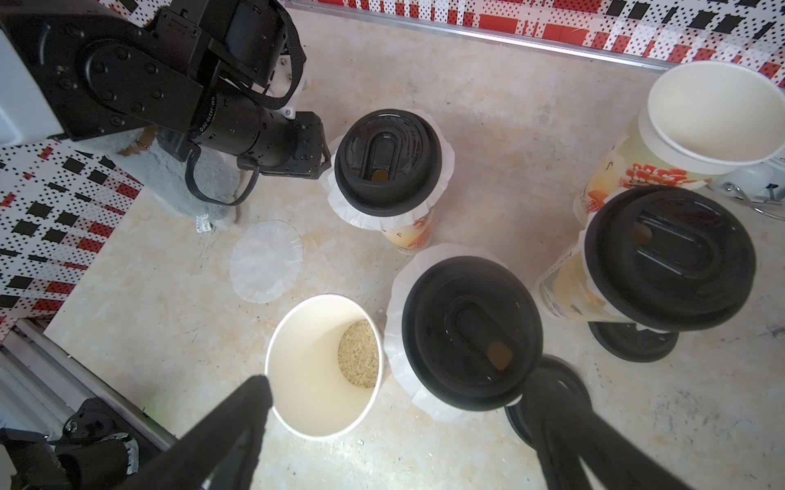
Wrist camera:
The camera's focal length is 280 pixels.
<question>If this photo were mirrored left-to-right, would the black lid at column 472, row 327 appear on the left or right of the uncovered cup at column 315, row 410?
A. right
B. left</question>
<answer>B</answer>
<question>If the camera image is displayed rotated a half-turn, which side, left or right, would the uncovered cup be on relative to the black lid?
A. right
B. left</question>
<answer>A</answer>
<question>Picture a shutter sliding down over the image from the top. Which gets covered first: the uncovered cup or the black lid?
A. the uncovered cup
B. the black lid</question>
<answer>B</answer>
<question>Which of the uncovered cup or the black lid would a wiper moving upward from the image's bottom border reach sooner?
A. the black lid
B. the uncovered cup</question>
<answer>B</answer>
